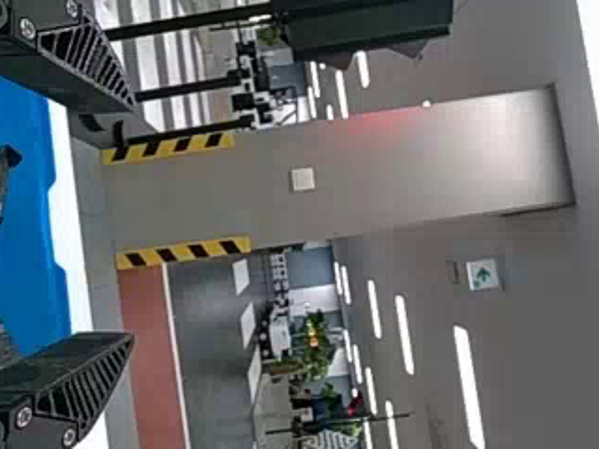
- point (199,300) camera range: 4.37 metres
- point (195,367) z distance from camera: 3.85 metres
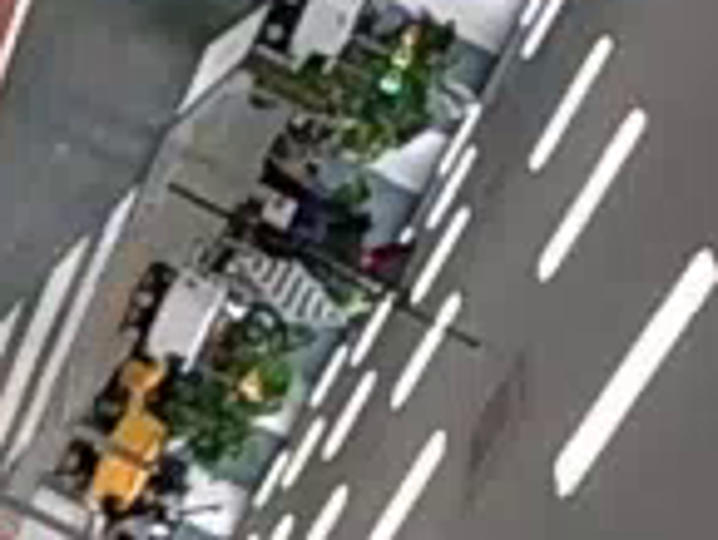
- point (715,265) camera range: 4.46 metres
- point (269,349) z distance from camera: 11.79 metres
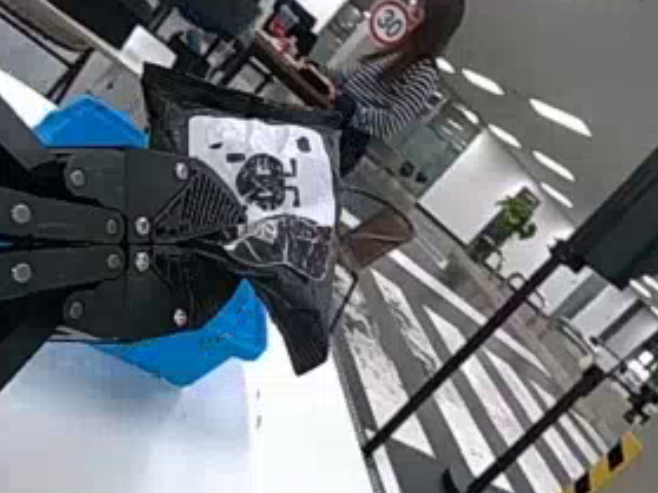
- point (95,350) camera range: 0.43 metres
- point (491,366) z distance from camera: 4.89 metres
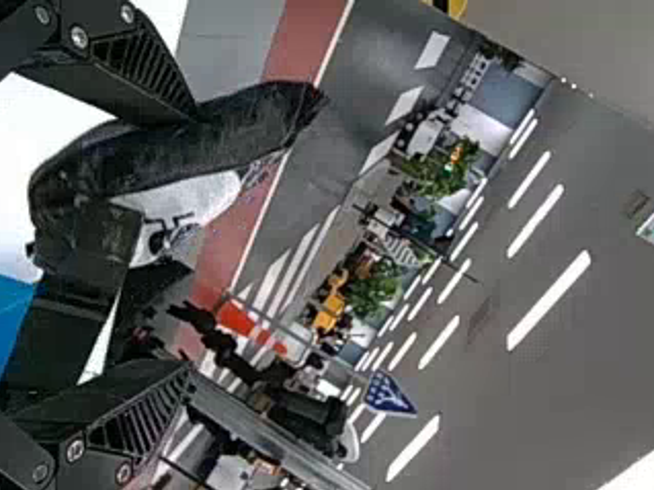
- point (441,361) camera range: 6.96 metres
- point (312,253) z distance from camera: 7.27 metres
